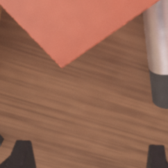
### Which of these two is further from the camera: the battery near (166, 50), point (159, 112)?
point (159, 112)

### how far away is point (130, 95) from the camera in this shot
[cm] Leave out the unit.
19.8

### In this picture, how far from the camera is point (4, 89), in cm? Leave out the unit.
20.6

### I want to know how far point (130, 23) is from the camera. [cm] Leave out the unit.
17.0

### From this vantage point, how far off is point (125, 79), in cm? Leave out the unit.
19.1

